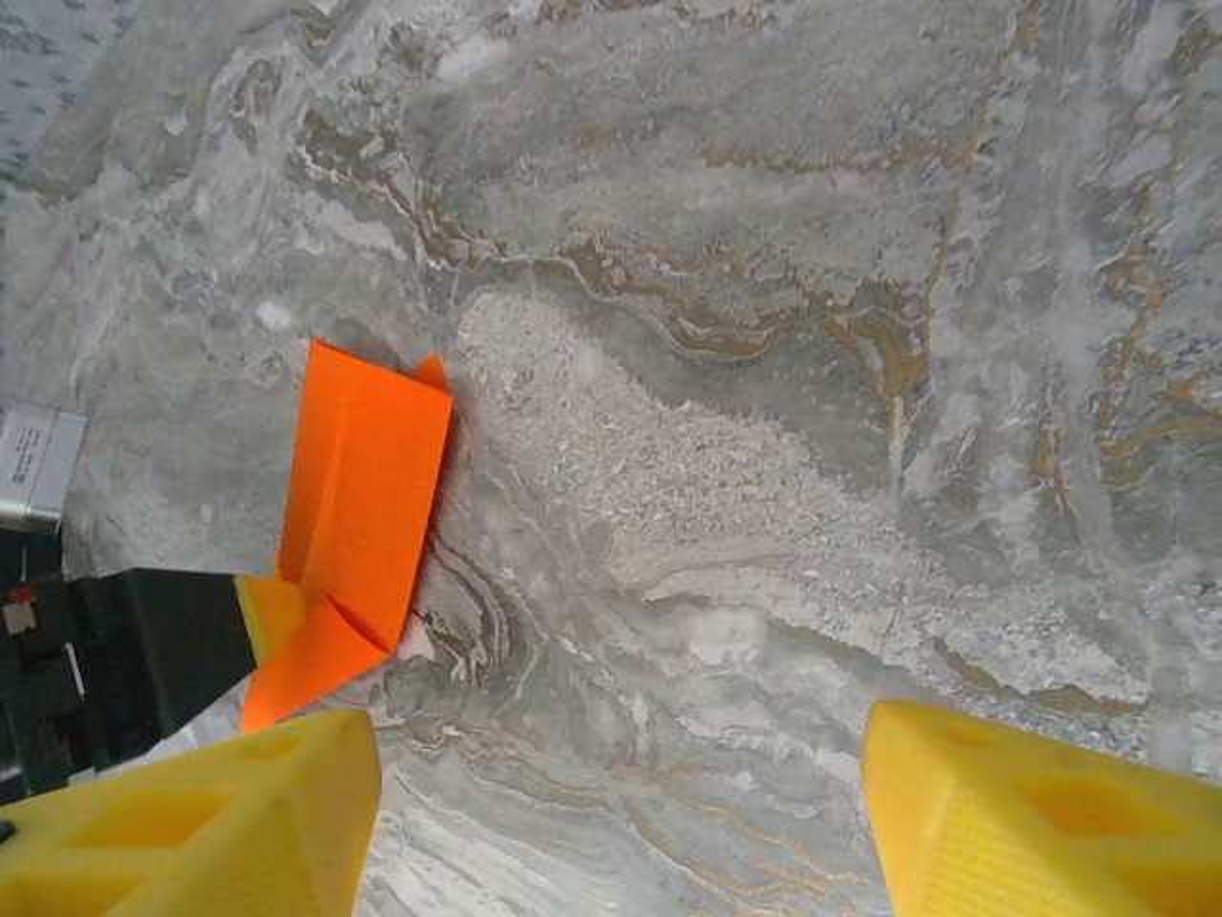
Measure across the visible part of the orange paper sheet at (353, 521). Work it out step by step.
Physical size ≈ 13.1 cm
Edges: (322, 694), (382, 369)
Apparent size = sqrt((382 - 322)^2 + (694 - 369)^2) = 330 px
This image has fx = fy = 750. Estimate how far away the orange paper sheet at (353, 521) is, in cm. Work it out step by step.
Distance from the camera = focal length * physical size / apparent size = 750 * 13.1 / 330 = 29.8 cm
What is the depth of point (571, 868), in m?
0.23
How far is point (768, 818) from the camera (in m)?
0.19
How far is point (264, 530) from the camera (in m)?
0.35
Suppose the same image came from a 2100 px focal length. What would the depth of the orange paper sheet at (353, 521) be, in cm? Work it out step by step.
Distance from the camera = focal length * physical size / apparent size = 2100 * 13.1 / 330 = 83.4 cm
